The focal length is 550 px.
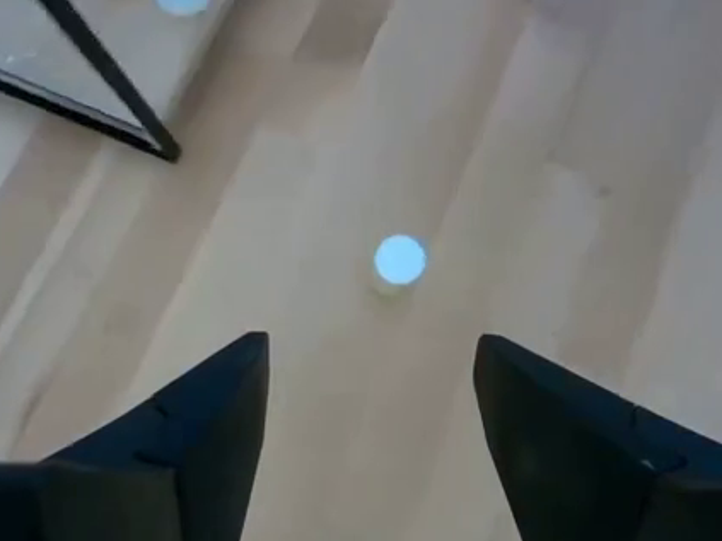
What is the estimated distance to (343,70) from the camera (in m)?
0.384

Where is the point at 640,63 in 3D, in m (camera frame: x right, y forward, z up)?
(0.195, 0.397, 0.145)

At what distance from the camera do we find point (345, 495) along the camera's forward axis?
1.089ft

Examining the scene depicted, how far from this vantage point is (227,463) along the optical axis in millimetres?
78

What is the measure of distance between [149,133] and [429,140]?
0.181 m

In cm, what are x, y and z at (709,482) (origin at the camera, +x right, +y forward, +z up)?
(3.5, 5.7, -2.1)

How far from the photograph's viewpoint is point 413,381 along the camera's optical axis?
34.7cm

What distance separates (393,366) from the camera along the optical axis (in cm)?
34.8

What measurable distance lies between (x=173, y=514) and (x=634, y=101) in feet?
1.370

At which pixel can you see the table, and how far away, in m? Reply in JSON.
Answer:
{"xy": [371, 384], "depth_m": 0.345}

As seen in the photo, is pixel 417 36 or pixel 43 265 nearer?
pixel 43 265

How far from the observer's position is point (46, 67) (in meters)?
0.325

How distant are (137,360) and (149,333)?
0.018m

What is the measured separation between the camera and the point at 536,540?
8.2 cm

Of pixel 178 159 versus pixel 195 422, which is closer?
pixel 195 422

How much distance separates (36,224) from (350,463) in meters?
0.257

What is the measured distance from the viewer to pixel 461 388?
348 mm

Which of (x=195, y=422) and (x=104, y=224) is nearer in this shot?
(x=195, y=422)
